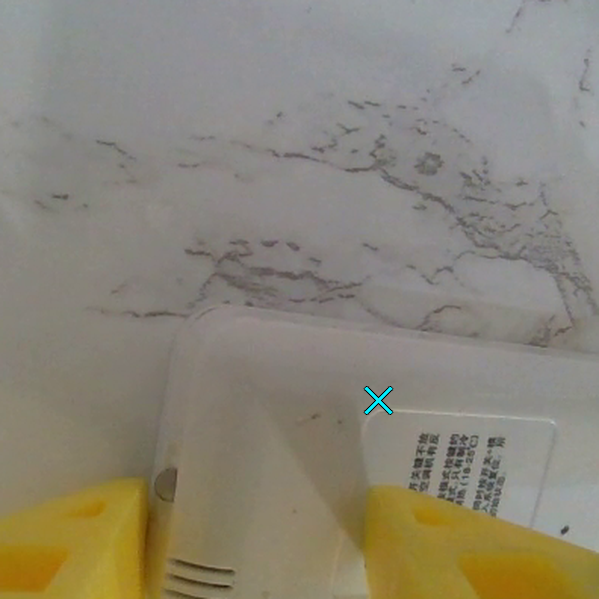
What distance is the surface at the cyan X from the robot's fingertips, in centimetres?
2.7 cm
